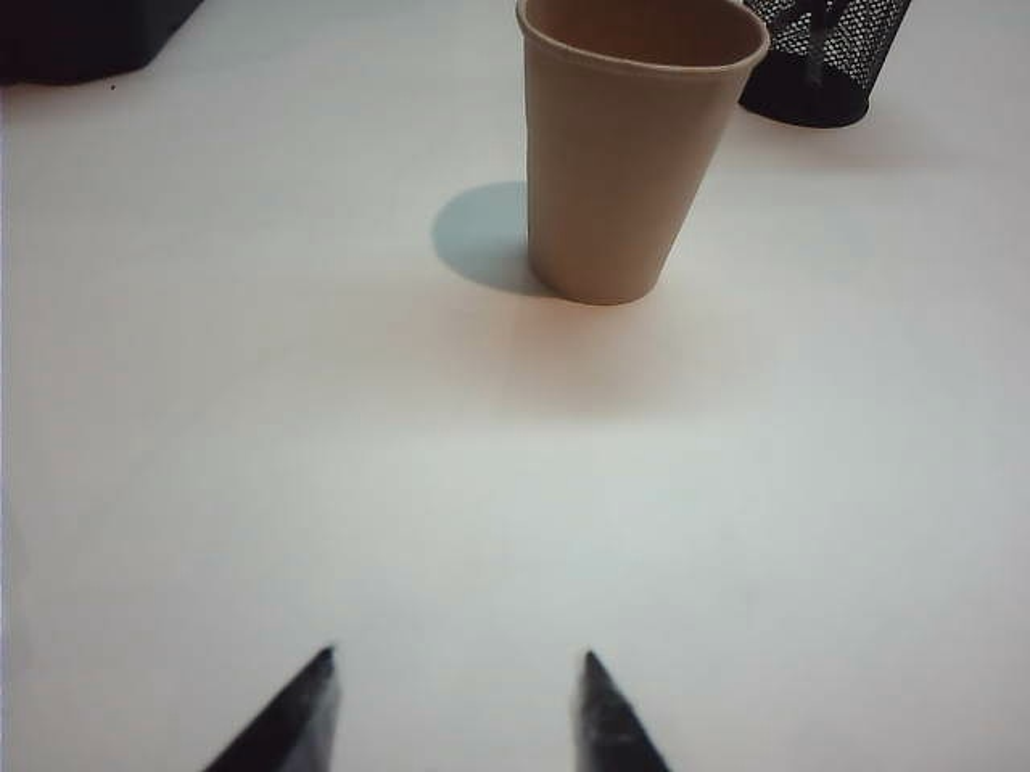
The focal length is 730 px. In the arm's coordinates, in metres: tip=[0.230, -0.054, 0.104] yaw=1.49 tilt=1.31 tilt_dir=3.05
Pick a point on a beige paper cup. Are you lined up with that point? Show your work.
Beige paper cup: at (634, 81)
Spot straight below the gripper: below the image
Gap right in the image ~ 0.034 m
Gap up in the image ~ 0.161 m
Image right, in the arm's axes = (cos(yaw), sin(yaw)) = (cos(1.49), sin(1.49)) = (0.081, 0.997)
Image up, in the arm's axes = (-sin(yaw), cos(yaw)) = (-0.997, 0.081)
Move = gap right * image right + gap up * image up = 0.034 * (0.081, 0.997) + 0.161 * (-0.997, 0.081) = (-0.158, 0.047) m
New position = tip + move = (0.230, -0.054) + (-0.158, 0.047) = (0.072, -0.007) m
Distance to move = sqrt((-0.158)**2 + 0.047**2) = 0.165 m
Lined up (within 0.02 m)? 0.165 >= 0.02, so no
